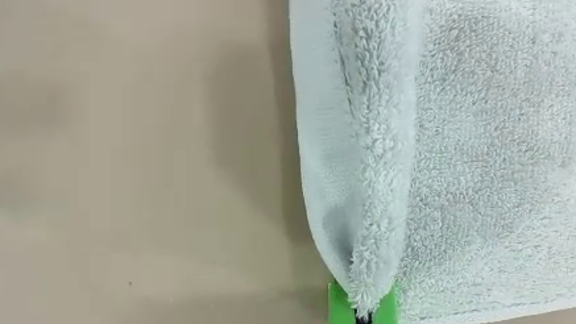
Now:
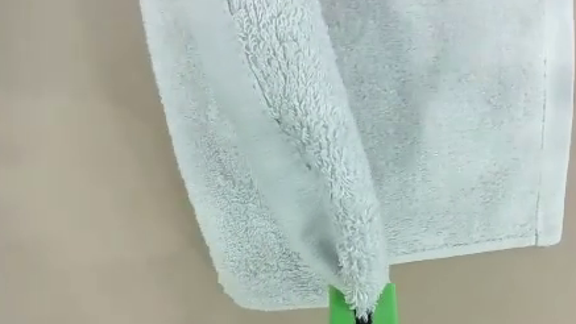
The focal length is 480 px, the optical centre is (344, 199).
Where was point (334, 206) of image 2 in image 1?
moved
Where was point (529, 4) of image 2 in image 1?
out of view
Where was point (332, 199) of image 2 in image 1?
moved
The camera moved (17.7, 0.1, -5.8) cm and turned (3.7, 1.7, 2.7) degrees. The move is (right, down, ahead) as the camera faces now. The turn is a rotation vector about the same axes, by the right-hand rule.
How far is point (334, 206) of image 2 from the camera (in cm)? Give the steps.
Match in image 1: it moved, so can't triangulate
Depth ≈ 13.4 cm
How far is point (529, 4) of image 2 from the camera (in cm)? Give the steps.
Match in image 1: out of view, so can't triangulate
Depth ≈ 20.3 cm
